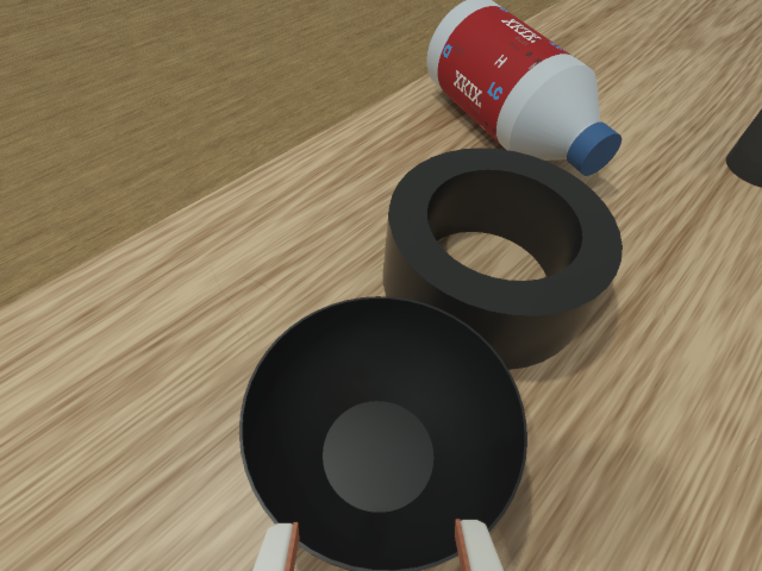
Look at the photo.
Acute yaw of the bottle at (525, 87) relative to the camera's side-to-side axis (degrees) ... 61
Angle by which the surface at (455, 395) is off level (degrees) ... 52
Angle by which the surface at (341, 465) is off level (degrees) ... 0
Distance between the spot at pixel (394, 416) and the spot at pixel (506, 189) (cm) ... 13.9
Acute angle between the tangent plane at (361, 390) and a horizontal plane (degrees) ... 42
